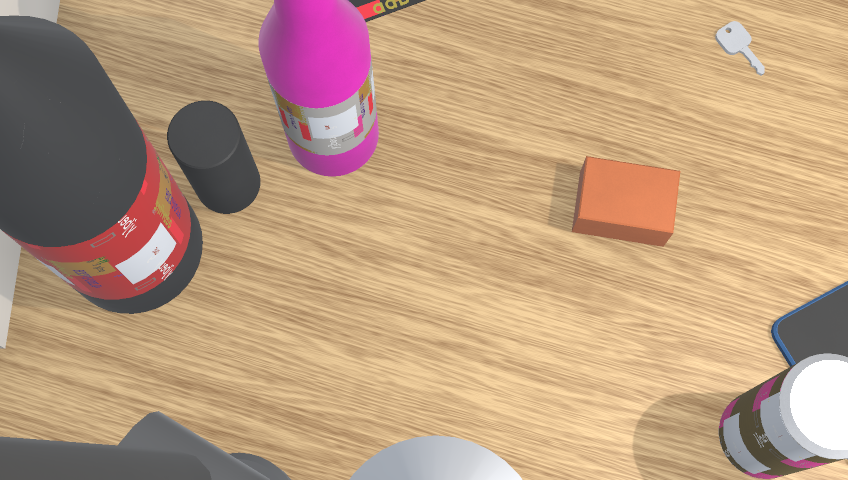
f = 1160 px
Of point (547, 117) and the cylinder at pixel (214, 156), the camera is farther from point (547, 117).
From the lens, the key at pixel (738, 44) is about 776 millimeters away.
The z-distance from the camera to the block at pixel (626, 201) is 715 millimeters.
The camera sees the can at pixel (790, 420) at a depth of 578 millimeters.
